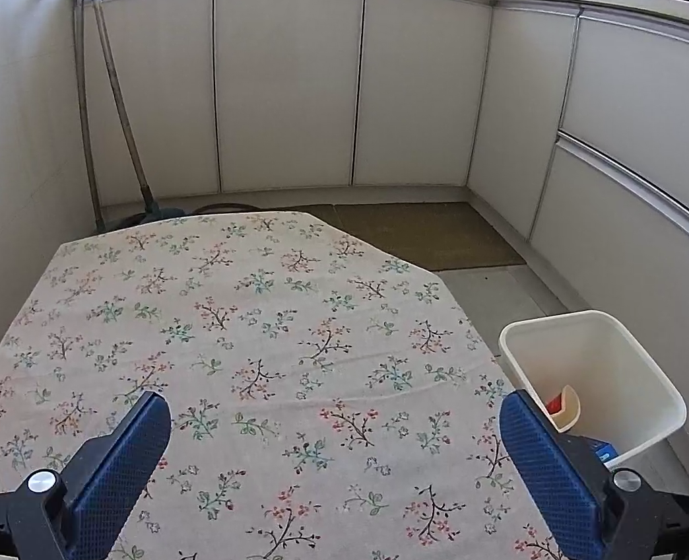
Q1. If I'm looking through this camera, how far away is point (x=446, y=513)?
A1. 28.8 cm

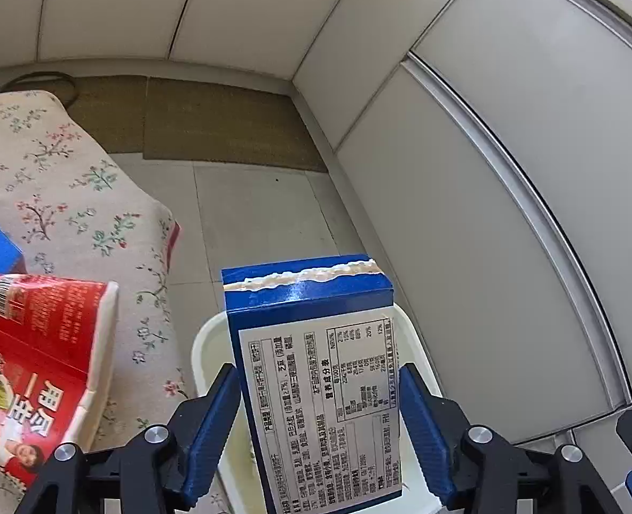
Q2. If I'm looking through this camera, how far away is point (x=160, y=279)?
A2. 24.1 cm

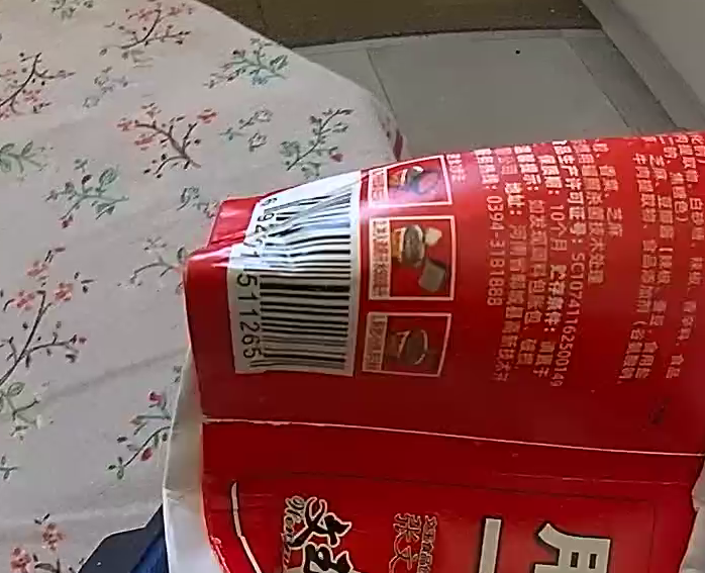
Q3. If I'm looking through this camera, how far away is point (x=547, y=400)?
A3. 8.2 cm

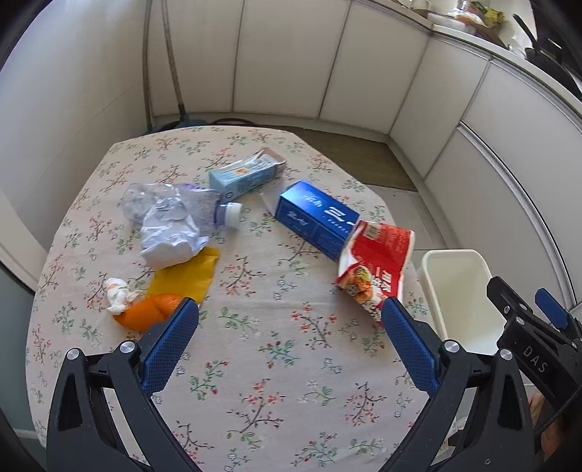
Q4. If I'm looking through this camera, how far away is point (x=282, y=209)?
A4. 30.9 cm

